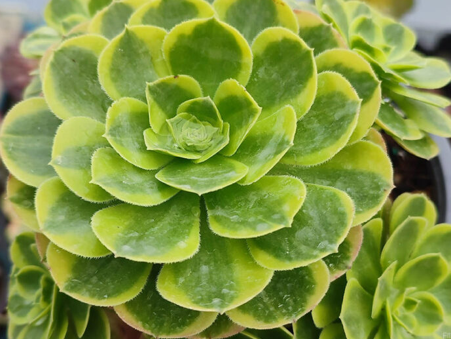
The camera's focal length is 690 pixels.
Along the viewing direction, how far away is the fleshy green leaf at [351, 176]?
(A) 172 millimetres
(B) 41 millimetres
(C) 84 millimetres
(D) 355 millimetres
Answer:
(D) 355 millimetres
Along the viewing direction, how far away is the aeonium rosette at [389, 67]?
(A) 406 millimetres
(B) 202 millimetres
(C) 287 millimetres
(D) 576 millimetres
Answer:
(A) 406 millimetres
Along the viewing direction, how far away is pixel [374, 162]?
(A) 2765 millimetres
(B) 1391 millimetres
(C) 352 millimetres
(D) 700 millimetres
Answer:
(C) 352 millimetres
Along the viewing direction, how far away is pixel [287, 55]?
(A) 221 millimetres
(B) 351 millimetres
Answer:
(B) 351 millimetres
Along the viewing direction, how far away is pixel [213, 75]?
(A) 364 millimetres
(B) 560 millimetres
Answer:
(A) 364 millimetres
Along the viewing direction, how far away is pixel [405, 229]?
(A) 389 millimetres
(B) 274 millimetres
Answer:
(A) 389 millimetres
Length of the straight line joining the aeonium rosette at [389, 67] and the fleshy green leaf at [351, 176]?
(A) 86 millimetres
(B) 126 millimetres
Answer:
(A) 86 millimetres
